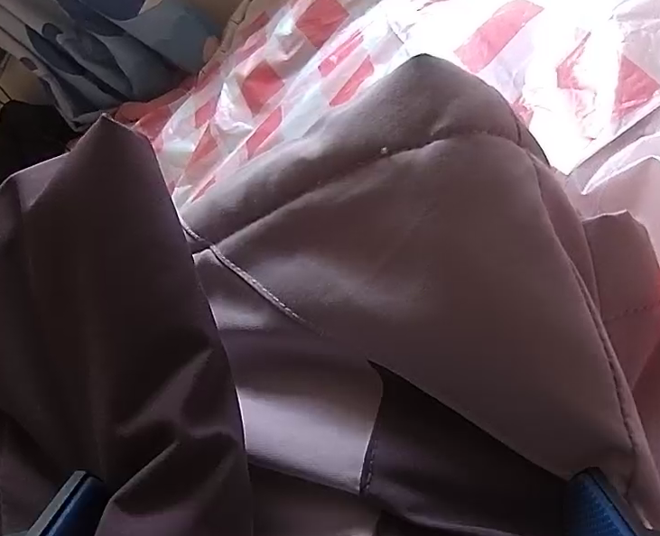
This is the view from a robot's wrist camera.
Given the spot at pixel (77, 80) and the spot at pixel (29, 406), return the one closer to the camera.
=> spot at pixel (29, 406)
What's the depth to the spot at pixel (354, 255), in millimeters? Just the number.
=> 110
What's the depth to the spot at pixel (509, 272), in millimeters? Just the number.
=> 97
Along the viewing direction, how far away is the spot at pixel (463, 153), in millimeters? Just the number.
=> 102
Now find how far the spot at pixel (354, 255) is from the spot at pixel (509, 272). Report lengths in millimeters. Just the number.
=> 31
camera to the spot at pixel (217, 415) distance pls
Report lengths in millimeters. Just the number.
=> 99
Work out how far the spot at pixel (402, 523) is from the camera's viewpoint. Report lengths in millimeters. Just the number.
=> 97
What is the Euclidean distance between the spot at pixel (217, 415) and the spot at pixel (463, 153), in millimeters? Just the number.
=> 68
